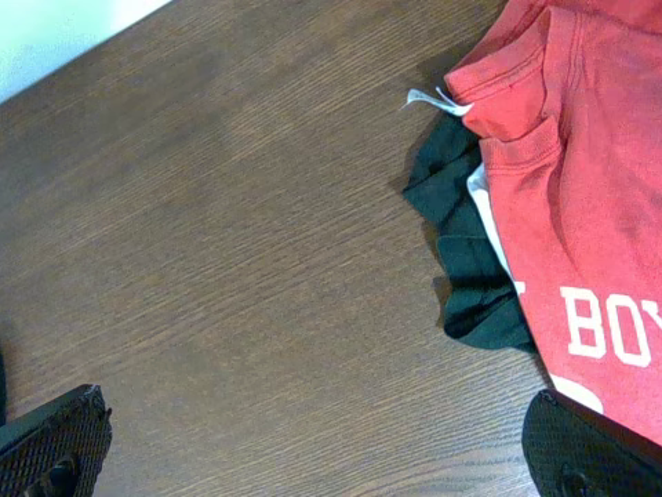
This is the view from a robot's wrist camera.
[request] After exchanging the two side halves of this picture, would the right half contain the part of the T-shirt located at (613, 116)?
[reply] no
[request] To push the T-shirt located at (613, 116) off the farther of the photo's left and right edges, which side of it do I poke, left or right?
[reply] right
